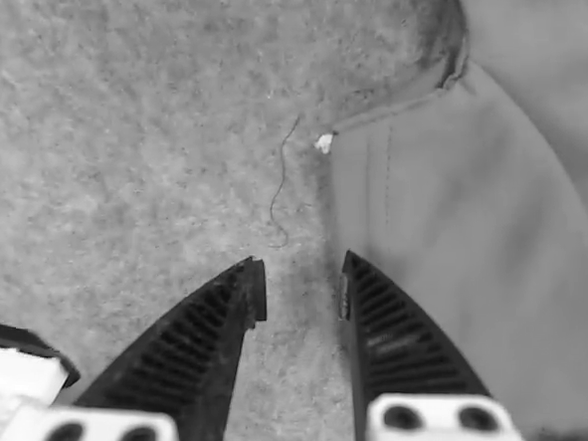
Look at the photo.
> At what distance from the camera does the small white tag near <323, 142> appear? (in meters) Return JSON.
{"result_m": 0.138}
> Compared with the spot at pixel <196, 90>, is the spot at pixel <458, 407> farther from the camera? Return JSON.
{"result": false}
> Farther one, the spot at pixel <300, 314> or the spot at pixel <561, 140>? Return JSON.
{"result": "spot at pixel <300, 314>"}
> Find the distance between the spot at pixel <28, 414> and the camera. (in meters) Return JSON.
{"result_m": 0.075}
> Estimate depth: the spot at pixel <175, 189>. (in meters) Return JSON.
{"result_m": 0.144}
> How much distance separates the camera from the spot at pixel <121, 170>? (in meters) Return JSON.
{"result_m": 0.140}
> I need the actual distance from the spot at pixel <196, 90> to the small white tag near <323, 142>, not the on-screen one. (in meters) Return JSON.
{"result_m": 0.041}
